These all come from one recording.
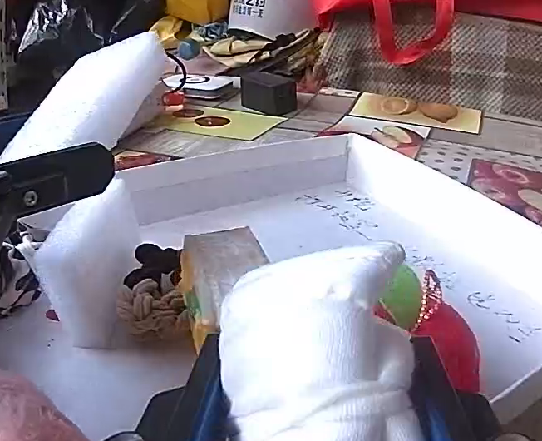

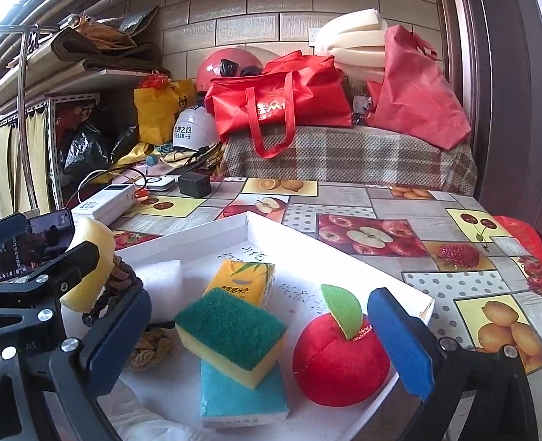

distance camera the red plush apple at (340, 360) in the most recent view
Maybe 12.9 cm.

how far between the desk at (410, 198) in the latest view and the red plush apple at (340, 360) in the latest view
I get 44.9 cm.

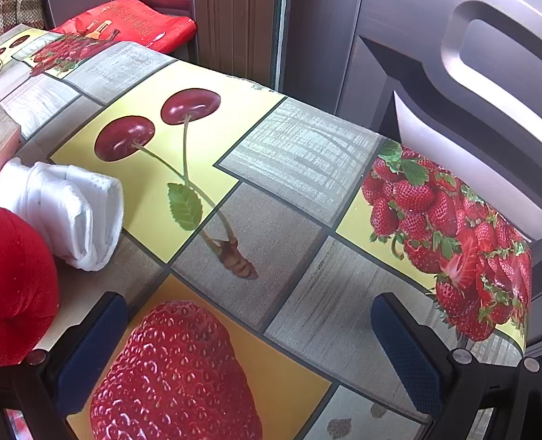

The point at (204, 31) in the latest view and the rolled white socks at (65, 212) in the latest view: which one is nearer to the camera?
The rolled white socks at (65, 212) in the latest view is the nearer one.

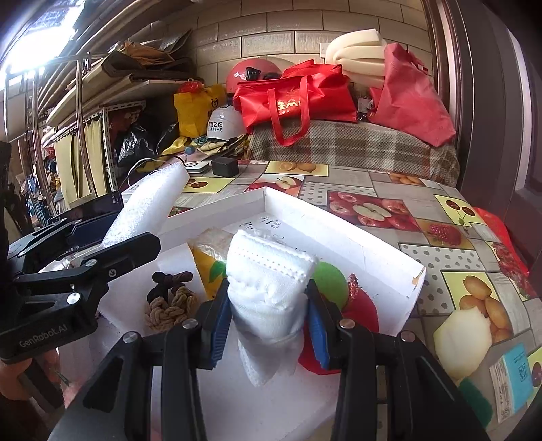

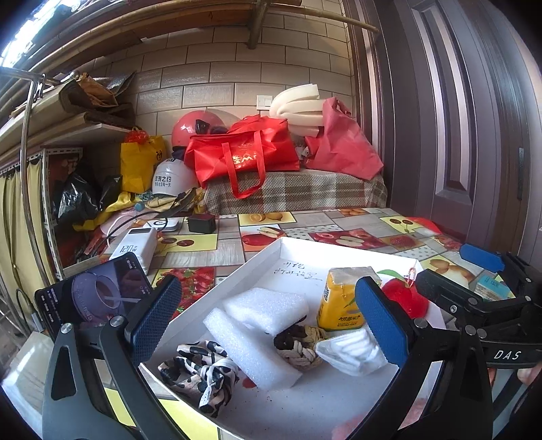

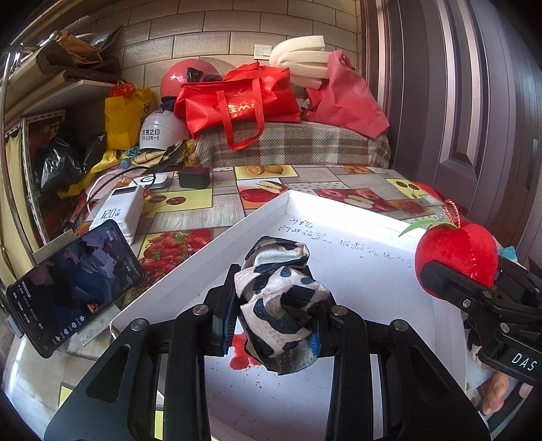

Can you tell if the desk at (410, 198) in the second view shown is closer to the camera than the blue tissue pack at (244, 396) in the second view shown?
Nope

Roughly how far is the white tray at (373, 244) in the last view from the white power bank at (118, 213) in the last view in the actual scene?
It comes to 37.3 cm.

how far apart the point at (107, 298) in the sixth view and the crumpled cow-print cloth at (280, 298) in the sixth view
Roughly 17.9 cm.

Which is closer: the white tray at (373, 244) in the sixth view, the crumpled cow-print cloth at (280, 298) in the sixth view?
The crumpled cow-print cloth is closer to the camera.

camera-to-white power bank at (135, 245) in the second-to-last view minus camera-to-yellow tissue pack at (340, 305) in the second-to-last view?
By about 13.7 cm.

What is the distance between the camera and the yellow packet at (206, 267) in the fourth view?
Close to 13.4 cm.

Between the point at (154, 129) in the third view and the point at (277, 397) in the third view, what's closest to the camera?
The point at (277, 397) in the third view is closest.

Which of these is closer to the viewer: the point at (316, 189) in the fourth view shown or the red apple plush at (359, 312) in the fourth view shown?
The red apple plush at (359, 312) in the fourth view shown is closer.

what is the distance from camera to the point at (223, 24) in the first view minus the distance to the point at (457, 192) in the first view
Something like 67.3 cm.

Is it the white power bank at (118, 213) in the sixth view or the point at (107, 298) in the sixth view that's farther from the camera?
The white power bank at (118, 213) in the sixth view sits farther back.

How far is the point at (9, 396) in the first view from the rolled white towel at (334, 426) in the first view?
It comes to 10.3 cm.

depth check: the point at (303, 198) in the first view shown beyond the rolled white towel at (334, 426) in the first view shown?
Yep

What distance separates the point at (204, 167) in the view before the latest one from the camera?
68.7 cm.

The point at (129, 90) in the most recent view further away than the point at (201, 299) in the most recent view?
Yep

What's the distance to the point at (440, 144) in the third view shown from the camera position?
36.6 cm or so.

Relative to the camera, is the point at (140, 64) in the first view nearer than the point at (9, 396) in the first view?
Nope

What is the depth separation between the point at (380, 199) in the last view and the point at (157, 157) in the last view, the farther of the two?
22.3 cm farther.

